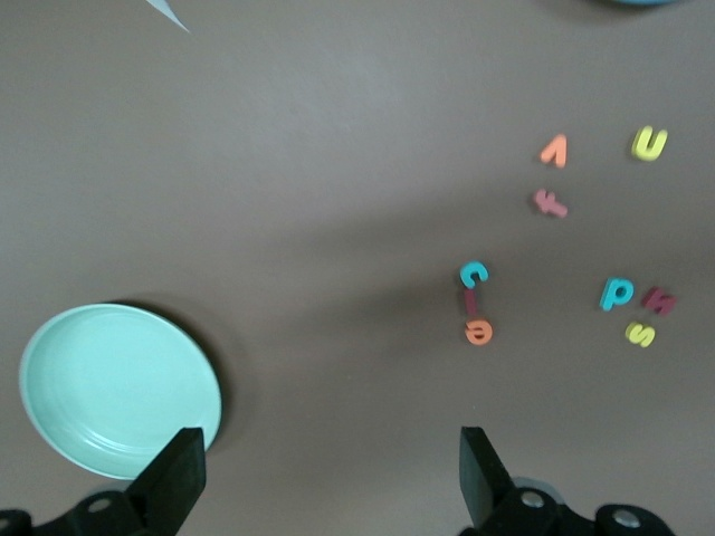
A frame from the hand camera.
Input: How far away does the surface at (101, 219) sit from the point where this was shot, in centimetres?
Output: around 40.5 cm
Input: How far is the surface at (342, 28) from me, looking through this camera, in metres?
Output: around 0.357 m
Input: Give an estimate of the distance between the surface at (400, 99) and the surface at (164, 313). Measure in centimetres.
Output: around 30.3 cm
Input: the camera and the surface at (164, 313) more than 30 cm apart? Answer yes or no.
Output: yes
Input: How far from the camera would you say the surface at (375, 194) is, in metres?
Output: around 0.395 m
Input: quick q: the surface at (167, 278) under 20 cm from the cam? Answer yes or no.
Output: no
